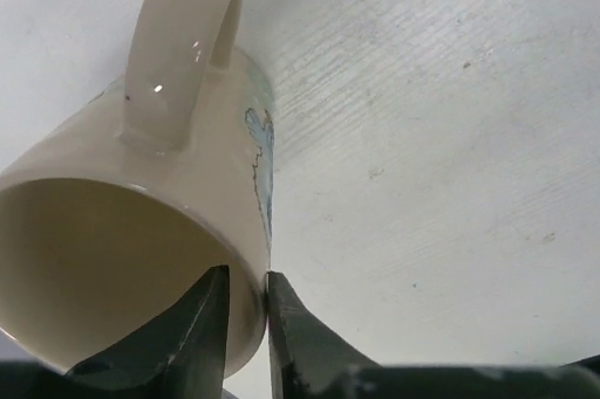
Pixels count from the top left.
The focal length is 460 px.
To avoid the cream mug at (144, 192), the gripper should sidestep right.
In image terms, the vertical direction the handle at (186, 26) must move to reach the cream mug at (144, 192) is down.
In order to be centred horizontally, the handle at (186, 26) would have to be shifted to the right.
